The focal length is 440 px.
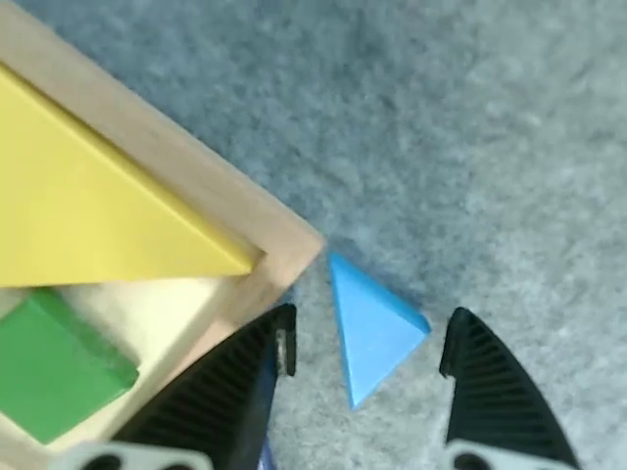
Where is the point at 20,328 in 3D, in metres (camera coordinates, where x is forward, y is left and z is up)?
(0.113, 0.078, -0.024)

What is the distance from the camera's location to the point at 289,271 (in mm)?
110

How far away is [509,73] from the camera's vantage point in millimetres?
104

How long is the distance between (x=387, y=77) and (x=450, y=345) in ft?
0.216

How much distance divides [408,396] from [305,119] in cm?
8.6

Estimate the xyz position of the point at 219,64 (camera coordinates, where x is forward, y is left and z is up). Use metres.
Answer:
(0.103, 0.024, 0.040)

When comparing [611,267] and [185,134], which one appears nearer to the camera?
[185,134]

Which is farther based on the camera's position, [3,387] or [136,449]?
[3,387]

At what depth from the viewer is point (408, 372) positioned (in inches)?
5.16

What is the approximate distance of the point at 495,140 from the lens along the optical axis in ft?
0.359

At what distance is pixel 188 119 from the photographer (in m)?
0.107

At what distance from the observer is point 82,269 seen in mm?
107

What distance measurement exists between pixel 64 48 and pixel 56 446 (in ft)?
0.381

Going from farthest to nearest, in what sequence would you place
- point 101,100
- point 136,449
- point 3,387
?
point 3,387
point 101,100
point 136,449

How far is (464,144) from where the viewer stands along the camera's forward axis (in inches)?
4.32

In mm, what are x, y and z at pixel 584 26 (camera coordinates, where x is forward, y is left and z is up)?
(101, -60, 48)

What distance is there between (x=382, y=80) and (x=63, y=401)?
0.391 ft

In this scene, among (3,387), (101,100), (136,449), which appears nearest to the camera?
(136,449)

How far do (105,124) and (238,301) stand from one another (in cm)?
5.1

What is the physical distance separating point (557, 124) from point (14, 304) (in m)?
0.147

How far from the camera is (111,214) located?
10.4 centimetres

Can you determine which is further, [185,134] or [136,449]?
[185,134]

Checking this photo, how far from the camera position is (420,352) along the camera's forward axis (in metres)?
0.129
